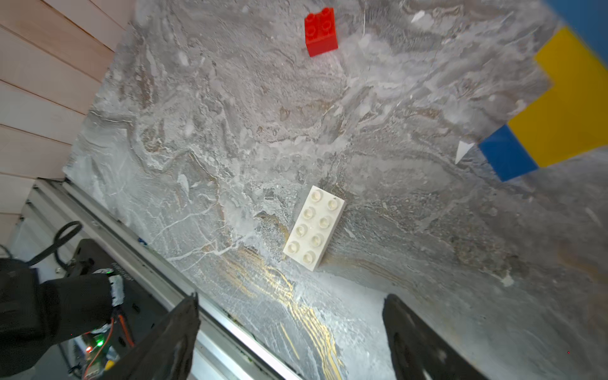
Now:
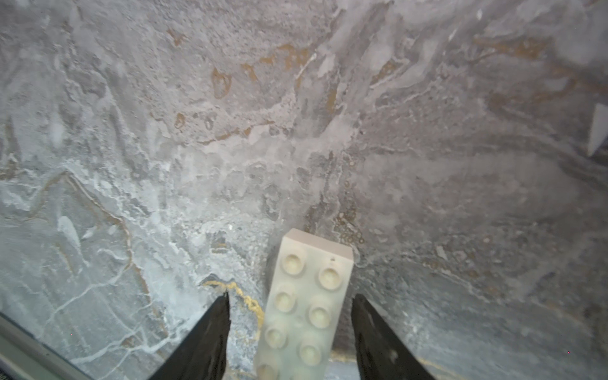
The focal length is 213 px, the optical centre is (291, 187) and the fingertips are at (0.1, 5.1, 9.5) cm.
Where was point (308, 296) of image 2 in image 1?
[320, 212]
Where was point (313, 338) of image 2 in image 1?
[319, 233]
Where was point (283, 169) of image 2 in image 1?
[310, 158]
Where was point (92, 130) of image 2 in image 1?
[210, 130]
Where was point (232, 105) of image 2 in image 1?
[288, 125]
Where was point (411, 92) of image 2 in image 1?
[377, 127]
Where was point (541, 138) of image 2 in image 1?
[435, 154]
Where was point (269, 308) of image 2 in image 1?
[299, 218]
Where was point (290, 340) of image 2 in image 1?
[307, 233]
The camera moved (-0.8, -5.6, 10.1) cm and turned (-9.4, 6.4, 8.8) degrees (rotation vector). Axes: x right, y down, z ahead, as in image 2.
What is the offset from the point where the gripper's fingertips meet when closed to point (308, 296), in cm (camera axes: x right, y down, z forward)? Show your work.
In image 1: (320, 212)
Lens distortion: small
Corrected for the turn = (320, 212) rotated by (9.4, -6.4, -8.8) degrees = (297, 174)
Disparity in y = 174 - 296 = -122 px
Pixels from centre = 174 - 187 = -13 px
Depth = (focal length * move down - pixels from centre * move ahead) / disparity = (213 * (-5.6) - (-13) * 10.1) / (-122) = (-1192.8 - (-131.3)) / (-122) = -1061.5 / (-122) = 8.7 cm
Right of the camera: about 0.7 cm
Down from the camera: about 4.2 cm
Offset = (right, down, depth) - fingertips = (0.7, 4.2, 8.7) - (0.1, 5.1, 9.5) = (0.6, -0.9, -0.8) cm
Between the fingers? maybe
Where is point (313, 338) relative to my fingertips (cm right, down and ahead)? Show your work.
In image 1: (319, 233)
Lens distortion: small
Corrected for the turn = (319, 233) rotated by (9.4, -6.4, -8.8) degrees = (299, 194)
Disparity in y = 194 - 338 = -144 px
Pixels from centre = 194 - 187 = 7 px
Depth = (focal length * move down - pixels from centre * move ahead) / disparity = (213 * (-5.6) - 7 * 10.1) / (-144) = (-1192.8 - 70.7) / (-144) = -1263.5 / (-144) = 8.8 cm
Right of the camera: about 0.9 cm
Down from the camera: about 5.8 cm
Offset = (right, down, depth) - fingertips = (0.9, 5.8, 8.8) - (0.1, 5.1, 9.5) = (0.8, 0.7, -0.7) cm
Between the fingers? yes
